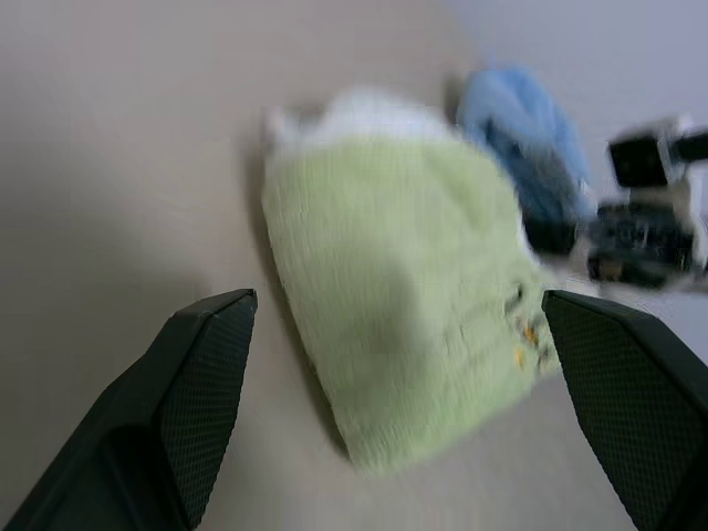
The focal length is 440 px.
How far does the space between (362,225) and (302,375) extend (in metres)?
0.055

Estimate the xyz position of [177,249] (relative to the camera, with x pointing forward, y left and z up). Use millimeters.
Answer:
(135, 55, 5)

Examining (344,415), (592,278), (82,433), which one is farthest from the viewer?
(592,278)

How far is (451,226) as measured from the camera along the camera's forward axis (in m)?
0.184

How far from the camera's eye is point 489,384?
0.173 m

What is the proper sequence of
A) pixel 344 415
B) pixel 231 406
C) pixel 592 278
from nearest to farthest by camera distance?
pixel 231 406 → pixel 344 415 → pixel 592 278

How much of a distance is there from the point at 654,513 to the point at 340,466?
9.4 centimetres

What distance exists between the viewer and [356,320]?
5.79 inches

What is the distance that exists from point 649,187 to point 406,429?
23.6 cm

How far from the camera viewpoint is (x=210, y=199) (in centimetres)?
15.2

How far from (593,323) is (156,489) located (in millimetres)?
81

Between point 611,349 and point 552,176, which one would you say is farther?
point 552,176

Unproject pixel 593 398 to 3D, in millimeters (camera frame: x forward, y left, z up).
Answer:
(83, -46, -25)

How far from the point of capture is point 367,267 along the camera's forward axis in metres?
0.148

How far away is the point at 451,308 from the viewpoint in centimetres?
16.8

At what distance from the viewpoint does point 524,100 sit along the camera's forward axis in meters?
0.362

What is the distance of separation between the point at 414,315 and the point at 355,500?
0.208 feet

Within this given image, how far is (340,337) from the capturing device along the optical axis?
0.480 feet

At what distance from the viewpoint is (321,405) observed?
0.145 m

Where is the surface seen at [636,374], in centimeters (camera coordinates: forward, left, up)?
(7.0, -4.6, -1.8)

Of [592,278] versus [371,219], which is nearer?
[371,219]

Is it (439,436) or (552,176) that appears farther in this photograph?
(552,176)

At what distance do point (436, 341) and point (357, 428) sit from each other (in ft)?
0.132
